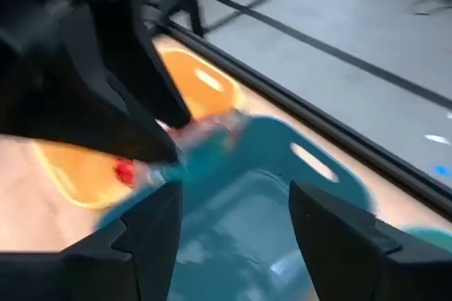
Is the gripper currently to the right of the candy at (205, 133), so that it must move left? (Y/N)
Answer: Y.
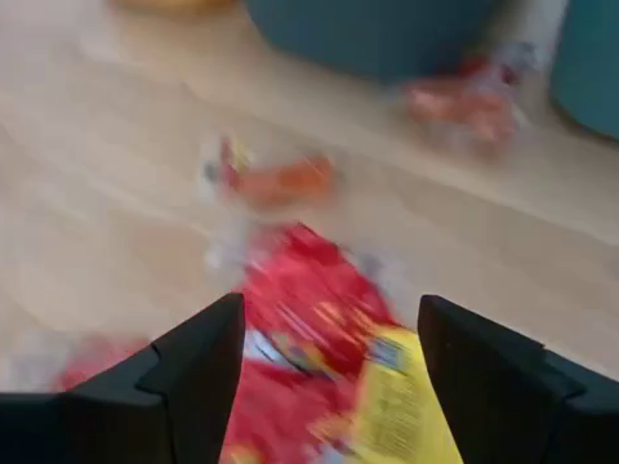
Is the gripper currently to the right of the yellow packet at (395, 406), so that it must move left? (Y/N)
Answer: N.
